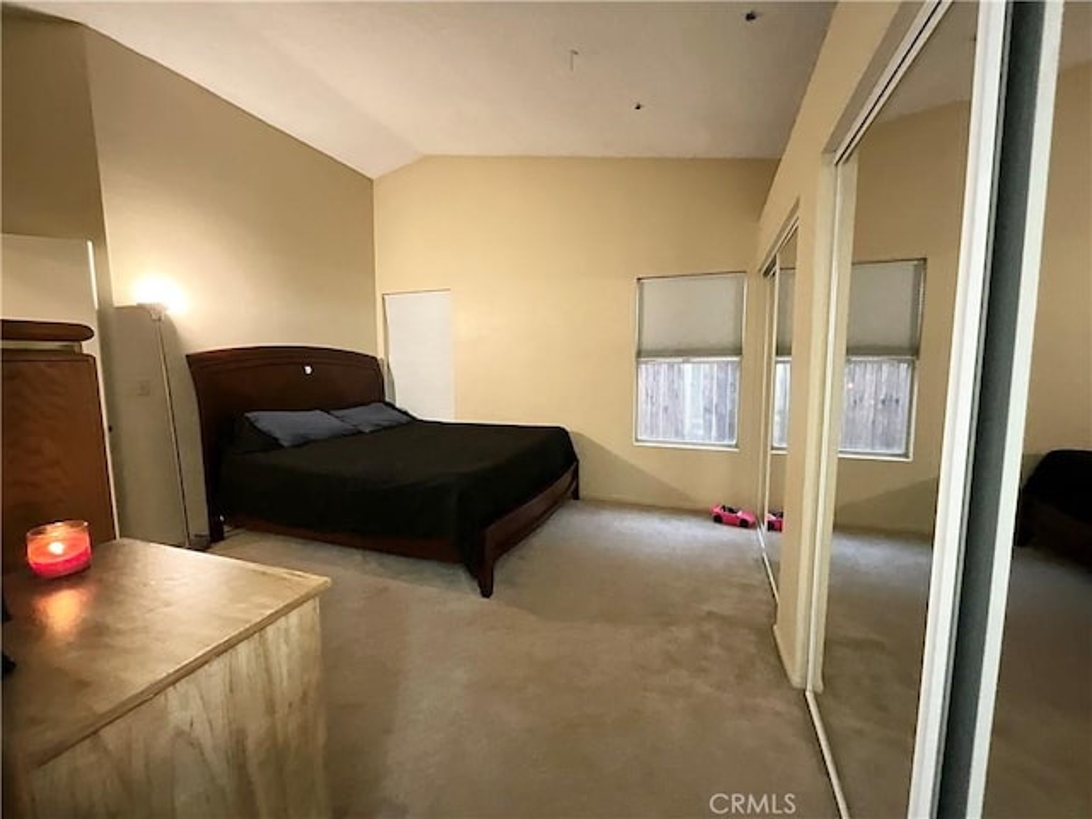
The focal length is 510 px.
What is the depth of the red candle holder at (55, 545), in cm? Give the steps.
Edge pixels: (26, 549), (91, 549)
True span: about 14.5 cm
Span in pixels = 91 - 26 = 65 px
Depth = focal length * true span / span in pixels = 510 * 14.5 / 65 = 113.8 cm
